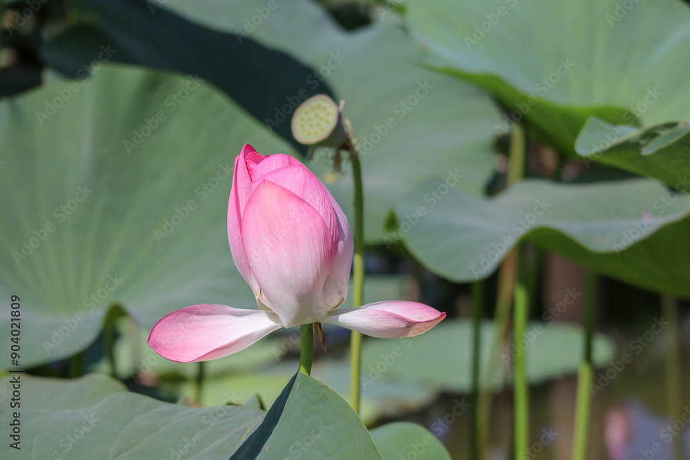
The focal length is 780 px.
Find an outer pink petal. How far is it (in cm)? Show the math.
Pixel: (288, 253)
Edges: (268, 181), (306, 322)
Size in the image = √((306 − 268)² + (322 − 181)²) = 146 px
Actual size ≈ 8.8 cm
Distance = focal length × actual size ÷ size in the image = 780 × 8.8 ÷ 146 = 47.0 cm
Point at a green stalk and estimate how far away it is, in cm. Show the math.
Pixel: (358, 283)
Edges: (356, 153), (356, 412)
Size in the image = 412 − 153 = 259 px
Actual size ≈ 20.3 cm
Distance = focal length × actual size ÷ size in the image = 780 × 20.3 ÷ 259 = 61.1 cm
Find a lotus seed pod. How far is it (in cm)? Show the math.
Pixel: (319, 123)
Edges: (299, 105), (341, 143)
Size in the image = √((341 − 299)² + (143 − 105)²) = 57 px
Actual size ≈ 4.4 cm
Distance = focal length × actual size ÷ size in the image = 780 × 4.4 ÷ 57 = 60.2 cm
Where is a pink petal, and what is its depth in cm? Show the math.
Pixel: (237, 215)
Edges: (244, 146), (254, 294)
Size in the image = √((254 − 244)² + (294 − 146)²) = 148 px
Actual size ≈ 9.4 cm
Distance = focal length × actual size ÷ size in the image = 780 × 9.4 ÷ 148 = 49.5 cm
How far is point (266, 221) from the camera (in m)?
0.462
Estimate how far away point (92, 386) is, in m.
0.756
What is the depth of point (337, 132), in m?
0.585
